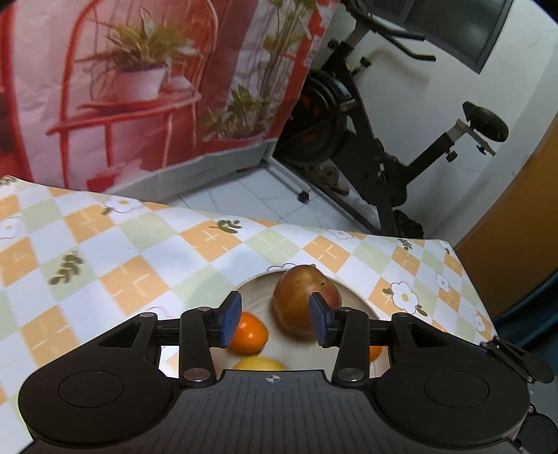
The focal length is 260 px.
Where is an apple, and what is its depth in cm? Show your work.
Position in the image: (293, 290)
Endpoints: (281, 326), (324, 275)
Size in the image = √((324 − 281)² + (326 − 275)²) = 67 px
Physical size ≈ 6.0 cm
Distance from the camera = focal length × physical size / size in the image = 260 × 6.0 / 67 = 23.3 cm
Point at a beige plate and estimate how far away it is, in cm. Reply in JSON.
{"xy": [297, 355], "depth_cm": 23.5}
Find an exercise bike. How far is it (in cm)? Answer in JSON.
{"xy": [314, 134], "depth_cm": 114.8}
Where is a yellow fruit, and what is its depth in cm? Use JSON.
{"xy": [253, 363], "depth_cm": 17.3}
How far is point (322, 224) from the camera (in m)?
1.181
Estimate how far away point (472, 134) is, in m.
0.724
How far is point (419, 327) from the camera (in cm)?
8.1
